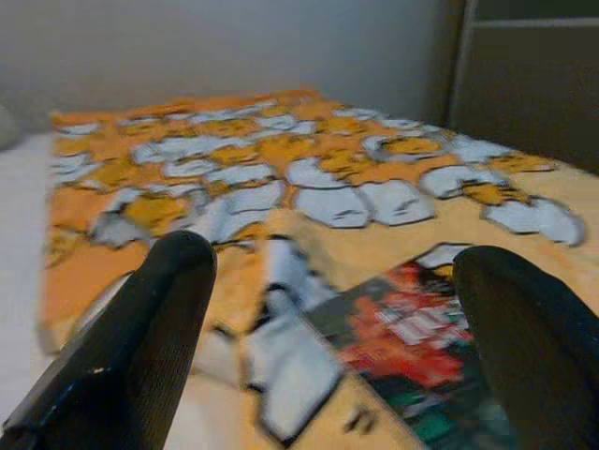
From this vantage point, how far off is the spot at pixel (210,332) (mm)? 285
When you look at this picture and think about how far things are from the camera, which would you say is nearer, the spot at pixel (299,94) or the spot at pixel (352,255)? spot at pixel (352,255)
The spot at pixel (22,327) or the spot at pixel (400,317): which one is farther away from the camera? spot at pixel (22,327)
Which is the closer of the two, the spot at pixel (434,243) or the spot at pixel (126,210)? spot at pixel (434,243)
Can you estimate how far the spot at pixel (400,317) is from the spot at pixel (299,94) (mm)? 999
